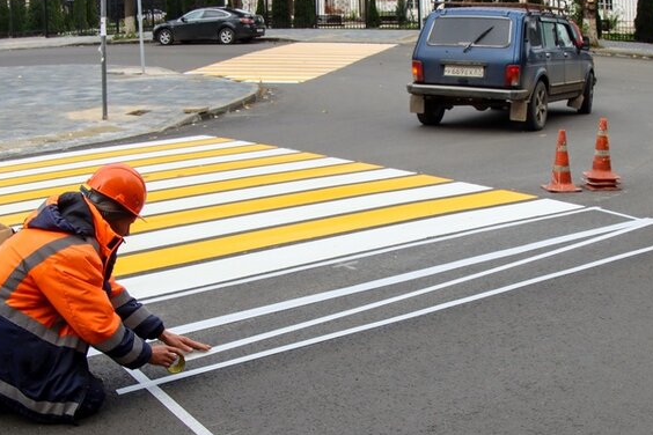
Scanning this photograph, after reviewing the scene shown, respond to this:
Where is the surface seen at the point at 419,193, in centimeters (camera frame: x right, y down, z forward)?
(101, -26, 1191)

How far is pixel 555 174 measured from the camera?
12.1 m

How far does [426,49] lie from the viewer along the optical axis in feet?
56.4

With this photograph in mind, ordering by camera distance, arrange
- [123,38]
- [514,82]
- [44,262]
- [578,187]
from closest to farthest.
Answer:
[44,262]
[578,187]
[514,82]
[123,38]

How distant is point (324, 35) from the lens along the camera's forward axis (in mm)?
42765

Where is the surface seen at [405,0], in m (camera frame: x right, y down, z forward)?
(3.76, -10.22, 52.19)

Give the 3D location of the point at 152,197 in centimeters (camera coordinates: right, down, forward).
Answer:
(-186, -21, 1189)

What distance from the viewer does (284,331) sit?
23.8 feet

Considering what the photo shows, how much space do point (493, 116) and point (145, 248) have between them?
10.5 metres

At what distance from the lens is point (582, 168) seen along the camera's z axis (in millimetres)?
13761

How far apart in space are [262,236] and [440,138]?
272 inches

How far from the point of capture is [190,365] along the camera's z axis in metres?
6.69

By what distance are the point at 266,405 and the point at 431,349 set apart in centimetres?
133

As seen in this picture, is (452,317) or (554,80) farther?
(554,80)

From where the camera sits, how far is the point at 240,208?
11.2 meters

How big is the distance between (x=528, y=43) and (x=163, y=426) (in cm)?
1248

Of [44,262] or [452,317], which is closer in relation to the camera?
[44,262]

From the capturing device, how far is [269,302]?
25.9 feet

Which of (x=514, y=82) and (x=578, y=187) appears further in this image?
(x=514, y=82)

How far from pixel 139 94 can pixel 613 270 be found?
15302 mm

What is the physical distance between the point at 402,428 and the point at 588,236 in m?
4.76

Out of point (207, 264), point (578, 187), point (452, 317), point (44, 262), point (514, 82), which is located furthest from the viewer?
point (514, 82)

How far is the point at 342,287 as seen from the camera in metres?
8.26
